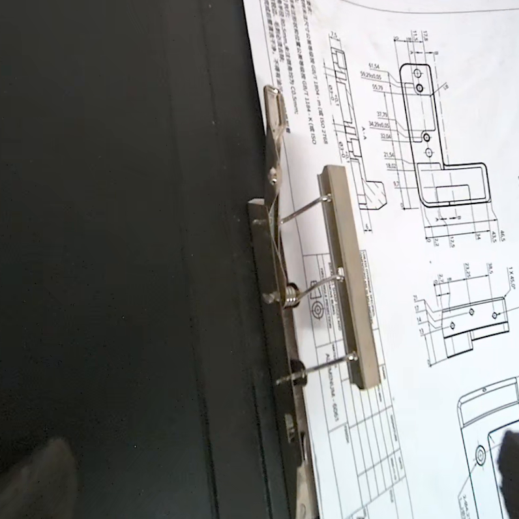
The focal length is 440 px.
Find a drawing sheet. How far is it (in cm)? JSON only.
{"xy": [439, 93], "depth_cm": 23.9}
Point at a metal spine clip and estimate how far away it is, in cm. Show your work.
Location: (282, 297)
Endpoints: (262, 309), (367, 294)
Size in pixels = sqrt((367 - 262)**2 + (309 - 294)**2) = 106 px
Actual size ~ 3.5 cm
Distance from the camera = focal length * actual size / size in pixels = 440 * 3.5 / 106 = 14.5 cm
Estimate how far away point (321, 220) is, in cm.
17.1
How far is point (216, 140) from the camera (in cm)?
14.7
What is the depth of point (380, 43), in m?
0.229
